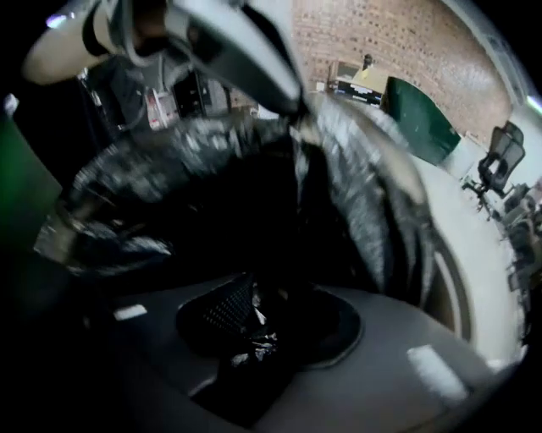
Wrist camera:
the spot at (218, 103) range from camera ... 118 cm
the spot at (251, 108) range from camera ... 133 cm
